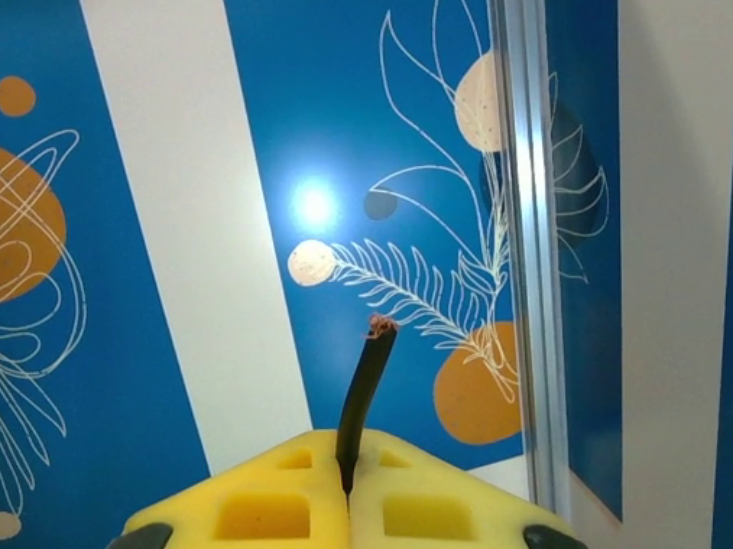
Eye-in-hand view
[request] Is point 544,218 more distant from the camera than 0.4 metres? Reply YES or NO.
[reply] YES
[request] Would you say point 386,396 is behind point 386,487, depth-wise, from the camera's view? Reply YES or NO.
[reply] YES
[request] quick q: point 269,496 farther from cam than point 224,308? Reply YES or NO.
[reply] NO
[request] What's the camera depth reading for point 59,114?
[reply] 0.500 metres
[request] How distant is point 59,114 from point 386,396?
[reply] 0.448 metres
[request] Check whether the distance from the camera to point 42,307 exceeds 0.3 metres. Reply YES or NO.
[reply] YES
